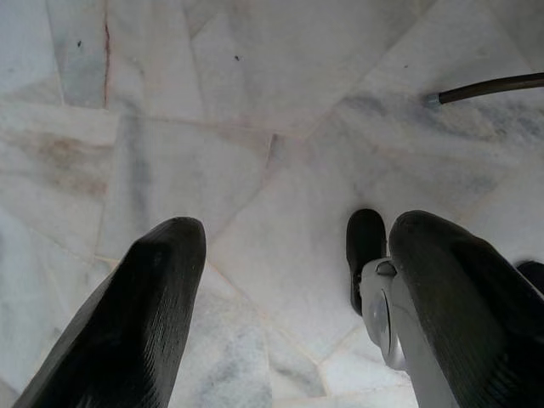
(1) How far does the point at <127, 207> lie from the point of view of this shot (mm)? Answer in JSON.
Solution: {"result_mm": 725}
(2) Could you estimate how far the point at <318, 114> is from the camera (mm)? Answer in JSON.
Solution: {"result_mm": 675}
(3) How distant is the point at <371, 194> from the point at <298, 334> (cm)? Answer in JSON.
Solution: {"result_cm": 30}
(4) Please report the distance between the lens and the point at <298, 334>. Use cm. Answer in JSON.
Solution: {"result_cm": 66}
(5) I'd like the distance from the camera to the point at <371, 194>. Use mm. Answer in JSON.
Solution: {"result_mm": 655}
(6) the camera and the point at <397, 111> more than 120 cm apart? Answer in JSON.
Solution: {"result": false}
